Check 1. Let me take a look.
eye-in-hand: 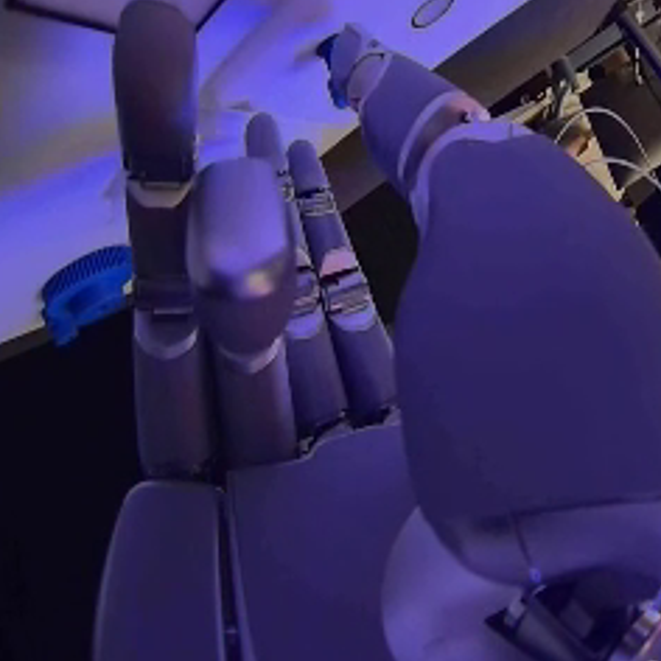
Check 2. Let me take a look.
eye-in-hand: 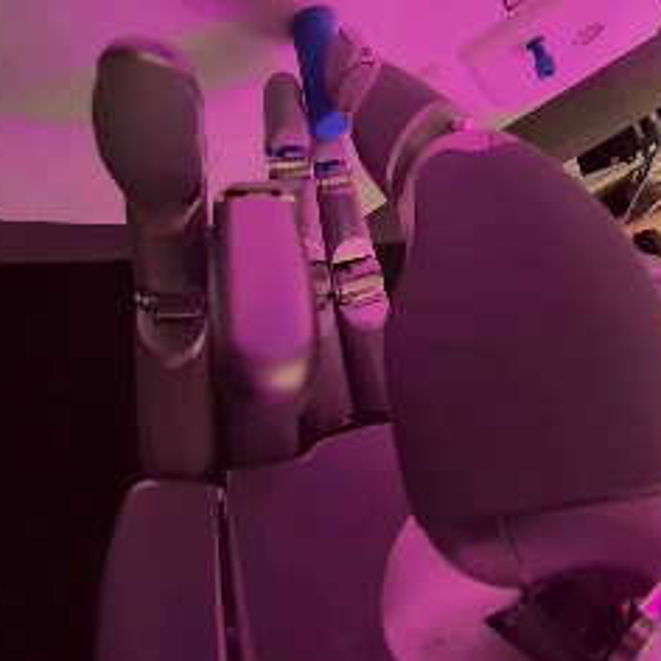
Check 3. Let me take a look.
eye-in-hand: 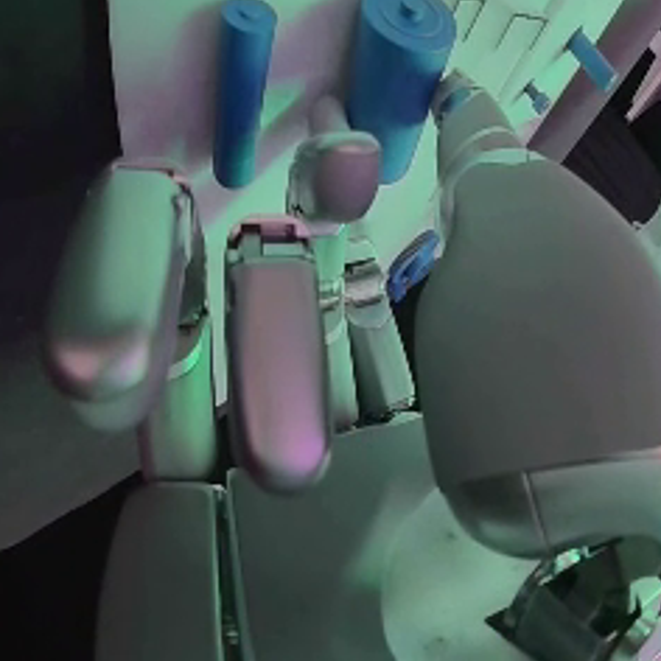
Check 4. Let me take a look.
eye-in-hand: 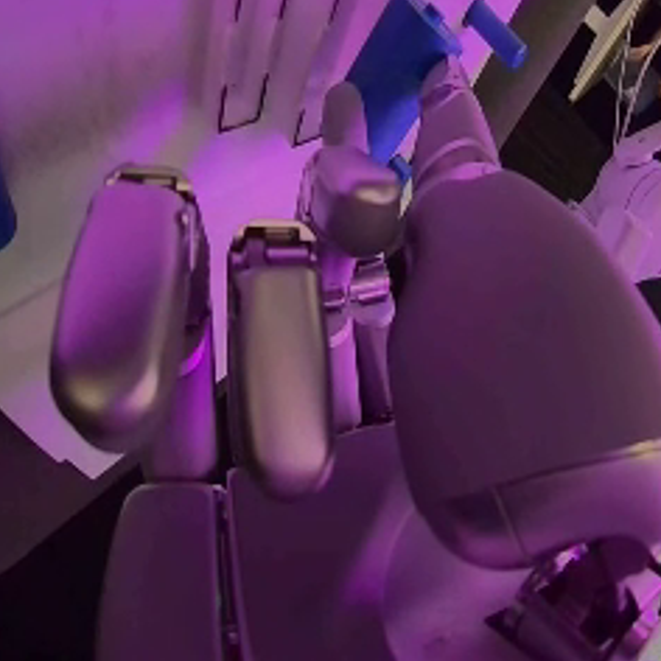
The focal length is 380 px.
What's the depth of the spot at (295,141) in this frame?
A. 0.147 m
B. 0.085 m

A.

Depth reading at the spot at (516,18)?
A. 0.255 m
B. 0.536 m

A.

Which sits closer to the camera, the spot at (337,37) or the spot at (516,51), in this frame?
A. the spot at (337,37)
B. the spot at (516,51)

A.

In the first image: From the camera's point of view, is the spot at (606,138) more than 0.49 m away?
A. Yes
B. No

A.

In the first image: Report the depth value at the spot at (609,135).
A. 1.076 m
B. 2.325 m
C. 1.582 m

A.

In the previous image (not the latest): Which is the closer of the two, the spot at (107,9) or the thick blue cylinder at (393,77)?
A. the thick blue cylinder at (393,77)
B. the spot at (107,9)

B.

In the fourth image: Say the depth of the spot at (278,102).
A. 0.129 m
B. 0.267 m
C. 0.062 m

A.

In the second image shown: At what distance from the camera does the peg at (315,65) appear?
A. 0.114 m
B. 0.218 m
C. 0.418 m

A.

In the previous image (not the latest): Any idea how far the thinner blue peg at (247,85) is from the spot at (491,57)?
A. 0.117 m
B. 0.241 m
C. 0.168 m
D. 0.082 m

A.

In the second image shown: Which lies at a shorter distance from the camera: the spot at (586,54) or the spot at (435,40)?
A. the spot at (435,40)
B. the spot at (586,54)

A.

